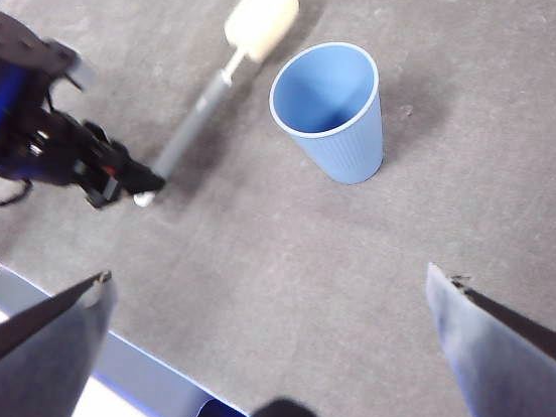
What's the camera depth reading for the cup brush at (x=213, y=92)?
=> The picture puts the cup brush at (x=213, y=92) at a depth of 19.3 inches.
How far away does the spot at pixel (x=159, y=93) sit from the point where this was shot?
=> The distance between the camera and the spot at pixel (x=159, y=93) comes out to 21.6 inches.
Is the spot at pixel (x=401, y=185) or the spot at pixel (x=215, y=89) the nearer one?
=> Out of the spot at pixel (x=401, y=185) and the spot at pixel (x=215, y=89), closest to the camera is the spot at pixel (x=401, y=185).
